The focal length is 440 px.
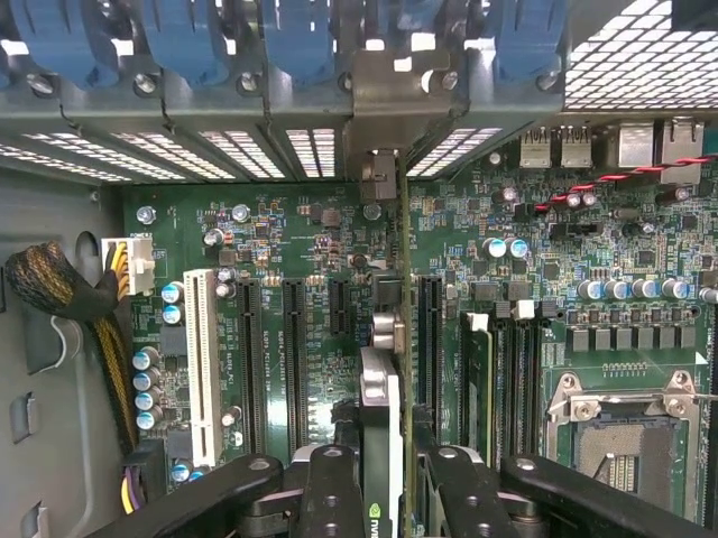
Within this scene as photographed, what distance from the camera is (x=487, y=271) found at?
8.00 inches

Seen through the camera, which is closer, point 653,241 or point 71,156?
point 71,156

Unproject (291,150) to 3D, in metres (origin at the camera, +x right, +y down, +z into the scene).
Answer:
(-0.019, -0.036, 0.127)

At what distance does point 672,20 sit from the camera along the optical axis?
0.076 meters

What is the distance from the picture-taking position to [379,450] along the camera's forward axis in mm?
132

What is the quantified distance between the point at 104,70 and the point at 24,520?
0.477 ft

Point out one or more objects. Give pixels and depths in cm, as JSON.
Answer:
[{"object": "green motherboard", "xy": [303, 241], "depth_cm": 19.9}, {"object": "CPU socket", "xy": [622, 442], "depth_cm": 21.1}, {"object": "gpu", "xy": [381, 387], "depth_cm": 13.6}]

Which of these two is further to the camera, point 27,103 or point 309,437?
point 309,437

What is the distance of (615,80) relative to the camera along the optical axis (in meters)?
0.133

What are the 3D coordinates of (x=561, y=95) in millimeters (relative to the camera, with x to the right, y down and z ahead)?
(43, -38, 92)

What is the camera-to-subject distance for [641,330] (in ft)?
0.664

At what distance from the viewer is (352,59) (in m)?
0.087

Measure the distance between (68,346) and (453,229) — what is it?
0.524 ft

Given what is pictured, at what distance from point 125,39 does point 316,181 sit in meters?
0.115

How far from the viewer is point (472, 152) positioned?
13.7 centimetres

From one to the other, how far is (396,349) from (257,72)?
0.309ft

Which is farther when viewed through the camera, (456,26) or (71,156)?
(71,156)

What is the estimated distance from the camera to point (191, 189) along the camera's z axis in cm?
19.5
